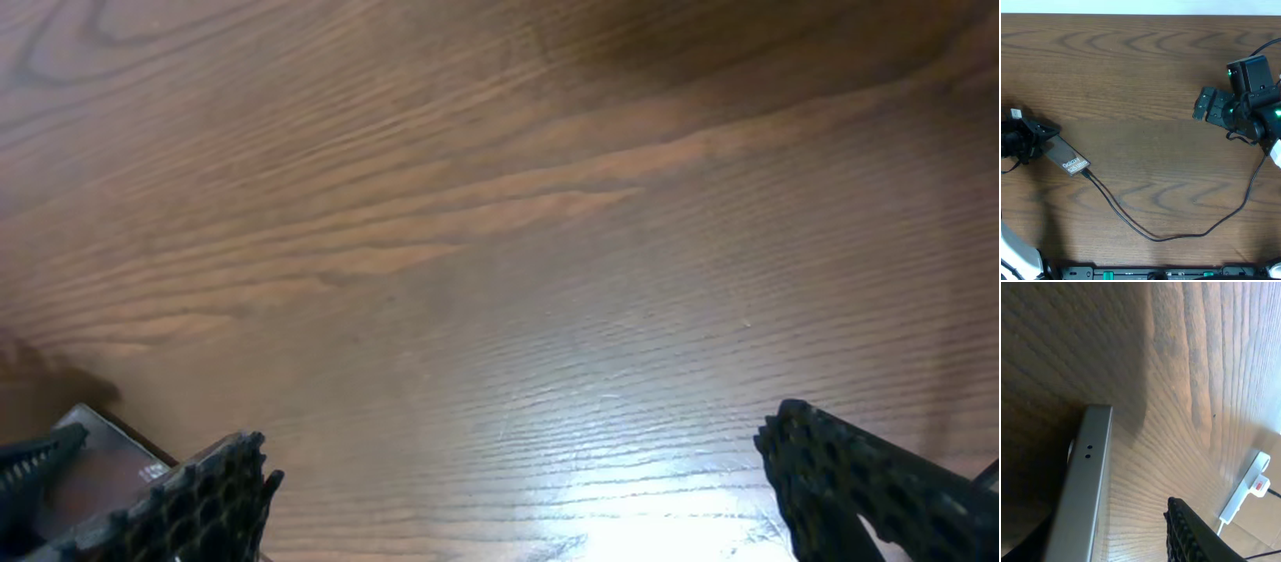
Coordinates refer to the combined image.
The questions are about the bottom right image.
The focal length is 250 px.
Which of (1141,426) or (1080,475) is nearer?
(1080,475)

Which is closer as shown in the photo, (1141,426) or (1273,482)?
(1141,426)

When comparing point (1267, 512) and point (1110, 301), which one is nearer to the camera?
point (1110, 301)

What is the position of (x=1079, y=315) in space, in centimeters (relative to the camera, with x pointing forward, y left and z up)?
(6.1, 1.5, 2.6)

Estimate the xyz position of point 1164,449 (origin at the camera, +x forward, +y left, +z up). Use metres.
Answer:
(0.147, -0.013, -0.016)

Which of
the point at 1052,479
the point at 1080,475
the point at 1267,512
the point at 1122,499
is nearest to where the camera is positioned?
the point at 1080,475

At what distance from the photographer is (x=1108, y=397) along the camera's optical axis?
0.278 feet

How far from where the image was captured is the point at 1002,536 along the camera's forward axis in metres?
0.07

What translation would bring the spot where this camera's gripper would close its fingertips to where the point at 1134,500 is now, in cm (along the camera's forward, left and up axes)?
(5.1, -0.2, -1.2)

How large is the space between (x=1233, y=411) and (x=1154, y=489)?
118mm

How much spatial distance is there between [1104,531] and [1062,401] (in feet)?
0.27

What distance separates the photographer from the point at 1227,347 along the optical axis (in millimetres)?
148

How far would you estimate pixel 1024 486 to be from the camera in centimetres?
7.2

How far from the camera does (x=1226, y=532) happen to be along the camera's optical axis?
40.81 inches

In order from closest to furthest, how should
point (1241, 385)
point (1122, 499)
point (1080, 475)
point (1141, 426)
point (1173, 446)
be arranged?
point (1080, 475) < point (1141, 426) < point (1122, 499) < point (1173, 446) < point (1241, 385)

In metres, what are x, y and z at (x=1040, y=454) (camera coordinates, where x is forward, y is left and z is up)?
(0.072, 0.029, -0.009)

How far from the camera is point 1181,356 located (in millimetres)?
111

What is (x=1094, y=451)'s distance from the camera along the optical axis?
67 millimetres

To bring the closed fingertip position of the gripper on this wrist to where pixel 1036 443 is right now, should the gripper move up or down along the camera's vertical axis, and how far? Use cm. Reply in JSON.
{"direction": "up", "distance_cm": 2.8}

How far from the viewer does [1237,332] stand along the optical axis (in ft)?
0.50

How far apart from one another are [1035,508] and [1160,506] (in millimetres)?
130

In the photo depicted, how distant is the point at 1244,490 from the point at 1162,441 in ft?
1.95

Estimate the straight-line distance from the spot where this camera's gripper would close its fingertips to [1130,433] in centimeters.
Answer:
3.1

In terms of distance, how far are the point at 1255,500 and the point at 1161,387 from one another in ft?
3.55

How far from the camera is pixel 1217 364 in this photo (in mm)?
150

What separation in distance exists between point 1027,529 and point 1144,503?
0.09m

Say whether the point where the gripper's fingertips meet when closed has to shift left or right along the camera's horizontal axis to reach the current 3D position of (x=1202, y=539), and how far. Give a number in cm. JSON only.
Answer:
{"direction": "right", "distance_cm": 2.1}
